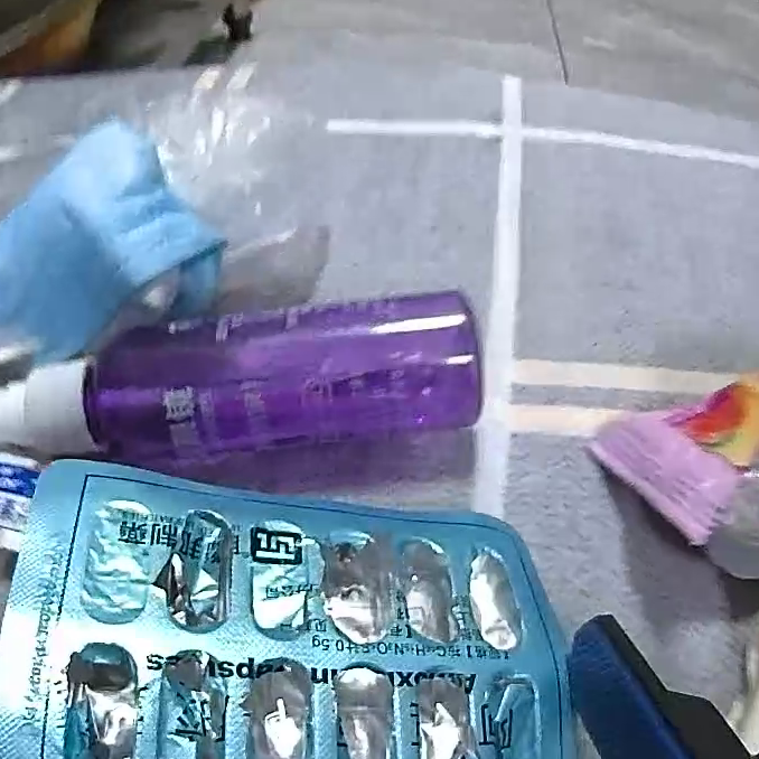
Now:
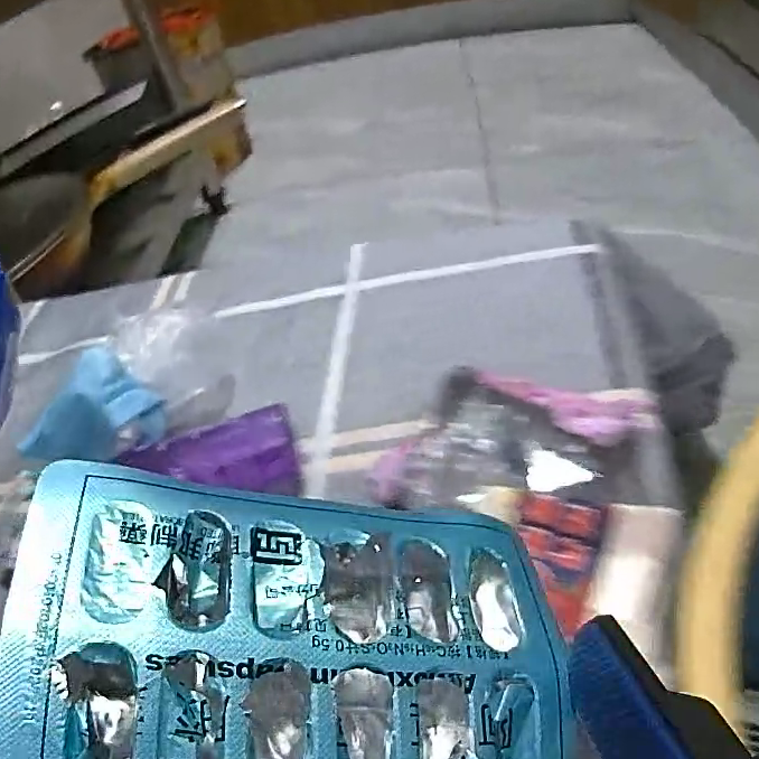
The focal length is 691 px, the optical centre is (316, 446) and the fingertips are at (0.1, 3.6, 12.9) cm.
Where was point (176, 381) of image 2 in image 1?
[246, 212]
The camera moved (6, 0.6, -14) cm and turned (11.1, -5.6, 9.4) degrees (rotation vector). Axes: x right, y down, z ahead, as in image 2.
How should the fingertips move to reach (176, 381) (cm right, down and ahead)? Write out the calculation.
In image 1: (246, 212)
Lens distortion: small
Corrected for the turn = (246, 212) rotated by (-11.1, 5.6, -9.4) degrees = (291, 363)
Disparity in x = 291 - 176 = 115 px
Pixels from centre = 291 - 316 = -25 px
Depth = (focal length * move right - pixels from centre * move ahead) / disparity = (691 * 6 - (-25) * (-14)) / 115 = (4146 - 350) / 115 = 3796 / 115 = 33.0 cm
Right of the camera = (x - centre x) * depth / focal length = (176 - 316) * 33.0 / 691 = -6.7 cm
Down from the camera = (y - centre y) * depth / focal length = (381 - 446) * 33.0 / 691 = -3.1 cm
From the fingertips = (right, down, depth) - fingertips = (-6.7, -3.1, 33.0) - (0.1, 3.6, 12.9) = (-6.8, -6.7, 20.1) cm
Between the fingers? no
